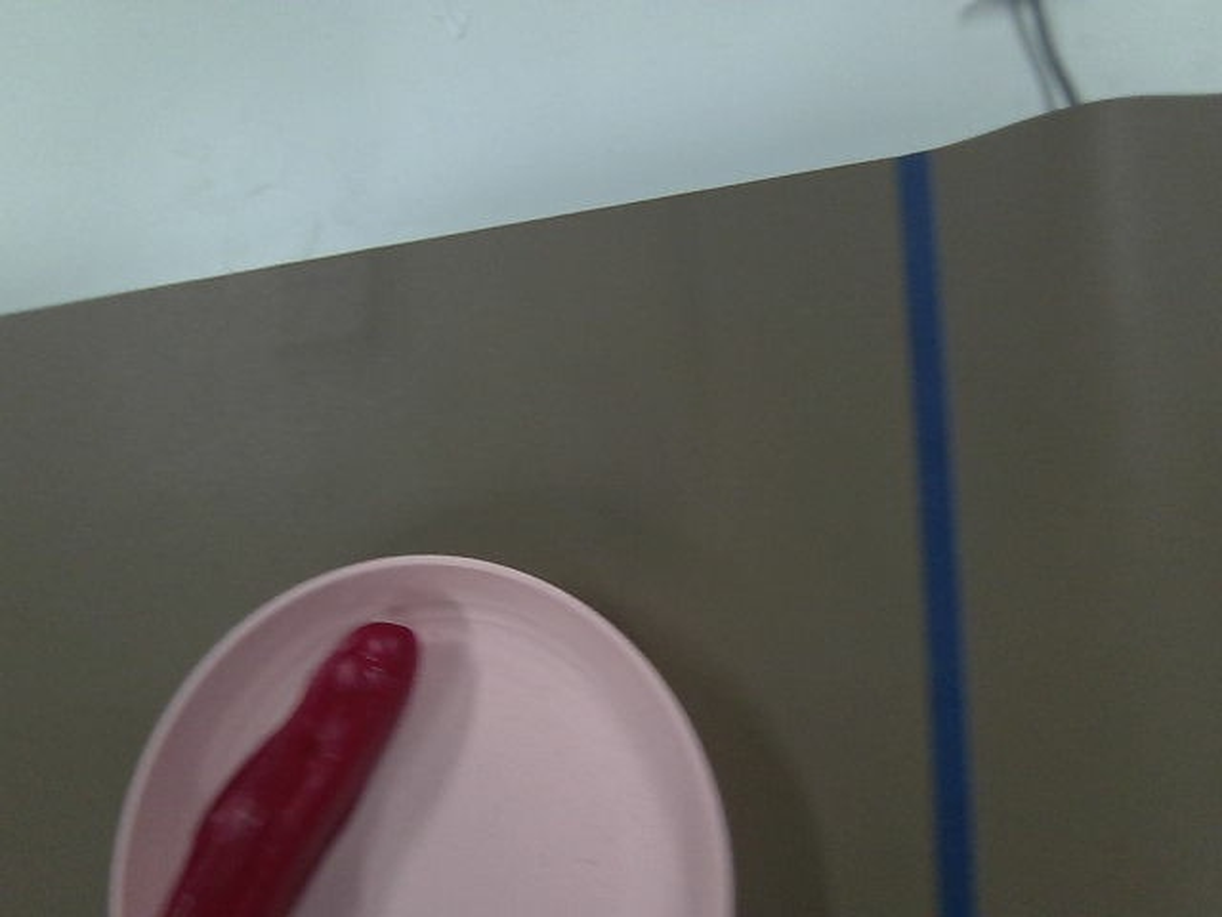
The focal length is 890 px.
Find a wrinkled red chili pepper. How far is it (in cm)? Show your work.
Position in the image: (264, 831)
Edges: (255, 753), (348, 812)
Size in pixels = √((348 - 255)² + (812 - 753)²) = 110 px
Real size ≈ 3.4 cm
Depth = focal length · real size / size in pixels = 890 · 3.4 / 110 = 27.5 cm
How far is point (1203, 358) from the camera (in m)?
0.251
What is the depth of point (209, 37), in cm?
50.3
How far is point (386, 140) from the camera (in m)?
0.458
